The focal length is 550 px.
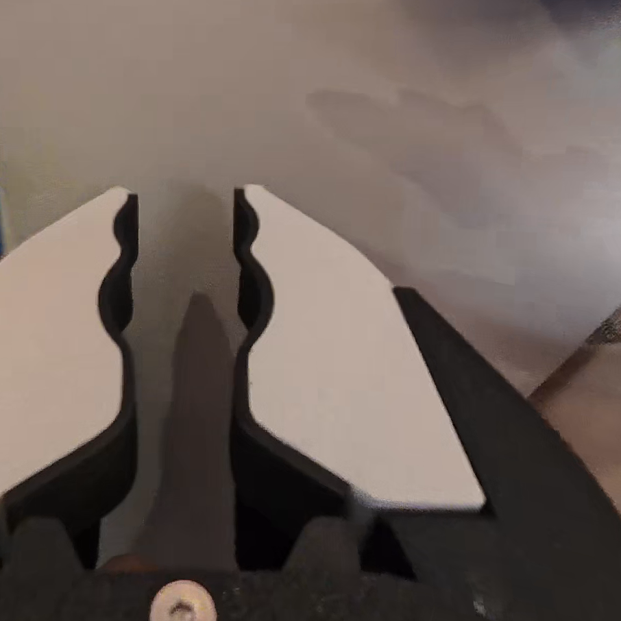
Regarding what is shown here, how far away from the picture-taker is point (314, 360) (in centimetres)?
8.4

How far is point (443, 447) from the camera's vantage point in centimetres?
7.6

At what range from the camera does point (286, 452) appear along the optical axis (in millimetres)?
72

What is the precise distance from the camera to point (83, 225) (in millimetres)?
101

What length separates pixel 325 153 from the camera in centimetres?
20.6

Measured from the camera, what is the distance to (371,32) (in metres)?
0.230
